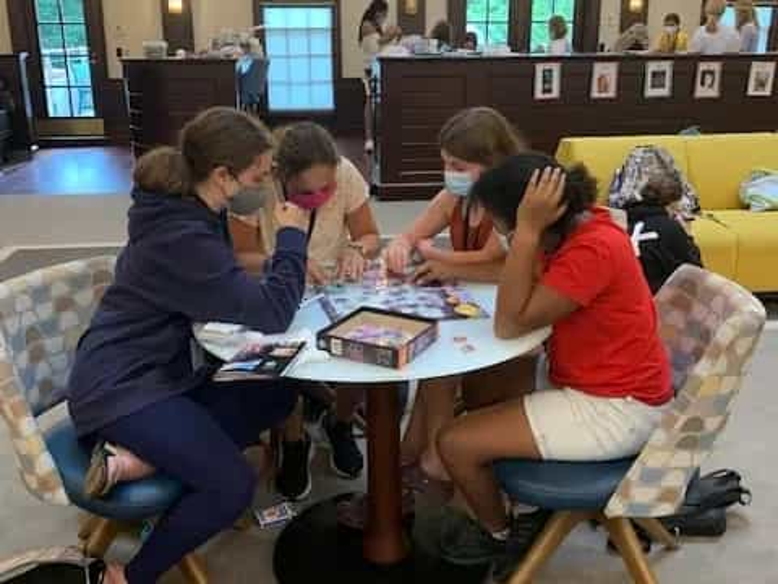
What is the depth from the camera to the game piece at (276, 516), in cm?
220.9
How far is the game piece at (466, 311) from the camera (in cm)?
184.2
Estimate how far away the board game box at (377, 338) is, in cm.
160.5
